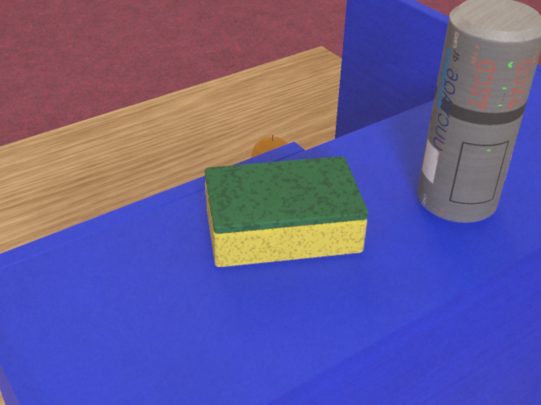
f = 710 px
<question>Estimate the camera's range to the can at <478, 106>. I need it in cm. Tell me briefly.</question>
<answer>40.3 cm from the camera.</answer>
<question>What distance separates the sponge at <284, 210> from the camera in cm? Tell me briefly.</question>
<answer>It's 41.6 cm away.</answer>
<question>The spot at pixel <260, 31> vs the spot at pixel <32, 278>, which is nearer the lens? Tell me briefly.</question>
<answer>It looks like the spot at pixel <32, 278> is nearer.</answer>
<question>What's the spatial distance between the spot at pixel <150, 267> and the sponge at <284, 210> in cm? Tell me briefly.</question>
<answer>Somewhere around 8.8 cm.</answer>
